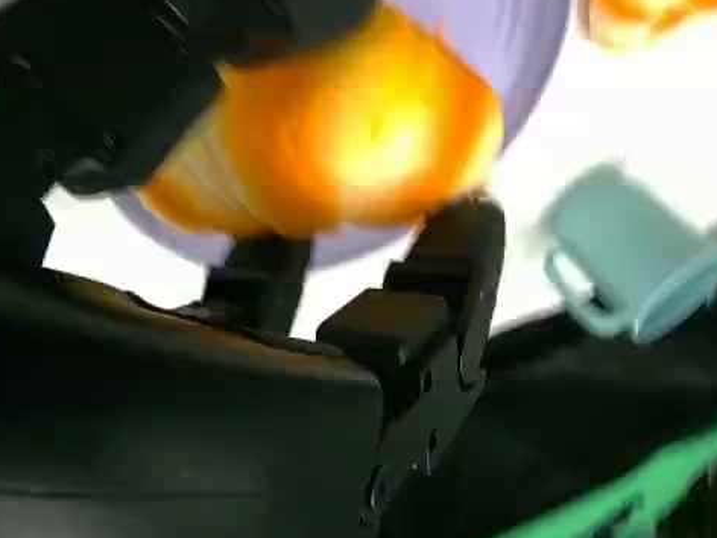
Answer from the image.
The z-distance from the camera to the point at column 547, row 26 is 245 millimeters.
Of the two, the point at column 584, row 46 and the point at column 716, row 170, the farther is the point at column 716, row 170.
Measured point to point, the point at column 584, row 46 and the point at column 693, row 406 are 724 millimeters apart.
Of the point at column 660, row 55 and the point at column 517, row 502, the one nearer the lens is the point at column 660, row 55.
